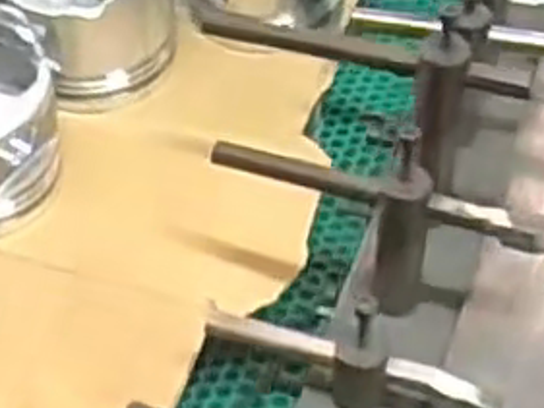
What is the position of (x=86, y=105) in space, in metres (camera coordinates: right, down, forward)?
(-0.113, -0.060, 0.714)

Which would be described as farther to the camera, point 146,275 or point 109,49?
point 109,49

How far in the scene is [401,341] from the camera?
583 millimetres

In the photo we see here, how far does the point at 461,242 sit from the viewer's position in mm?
634

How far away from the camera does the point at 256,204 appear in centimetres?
66.8

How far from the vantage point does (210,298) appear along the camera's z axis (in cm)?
62.2

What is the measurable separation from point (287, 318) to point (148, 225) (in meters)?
0.132

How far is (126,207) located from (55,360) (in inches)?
3.97

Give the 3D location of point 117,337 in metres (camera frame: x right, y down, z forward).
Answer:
(-0.080, 0.069, 0.610)

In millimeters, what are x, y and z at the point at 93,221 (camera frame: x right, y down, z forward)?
(-99, 10, 654)

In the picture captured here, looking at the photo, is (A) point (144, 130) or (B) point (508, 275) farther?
(A) point (144, 130)

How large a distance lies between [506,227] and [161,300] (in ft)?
0.605

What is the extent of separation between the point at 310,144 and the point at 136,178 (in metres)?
0.109

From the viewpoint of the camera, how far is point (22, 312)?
62.2 centimetres

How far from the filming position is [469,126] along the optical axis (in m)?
0.674

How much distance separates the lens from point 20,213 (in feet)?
2.162

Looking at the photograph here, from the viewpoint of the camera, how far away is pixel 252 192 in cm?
66.7

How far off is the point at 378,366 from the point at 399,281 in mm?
52

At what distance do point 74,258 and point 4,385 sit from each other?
8.5cm

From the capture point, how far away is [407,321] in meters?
0.592

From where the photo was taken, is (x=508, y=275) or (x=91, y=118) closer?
(x=508, y=275)
